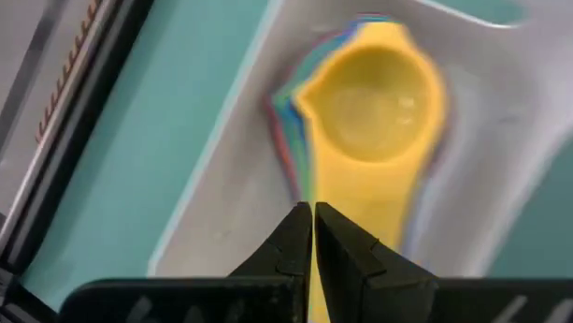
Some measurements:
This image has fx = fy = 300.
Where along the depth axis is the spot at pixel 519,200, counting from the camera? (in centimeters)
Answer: Roughly 18.6 centimeters
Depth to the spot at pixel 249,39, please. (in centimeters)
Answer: Roughly 21.7 centimeters
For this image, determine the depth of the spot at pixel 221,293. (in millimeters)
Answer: Roughly 35 millimeters
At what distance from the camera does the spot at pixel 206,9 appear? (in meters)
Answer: Roughly 0.223 meters
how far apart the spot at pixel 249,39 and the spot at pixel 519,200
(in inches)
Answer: Roughly 8.1 inches
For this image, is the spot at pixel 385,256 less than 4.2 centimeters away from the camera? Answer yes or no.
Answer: No
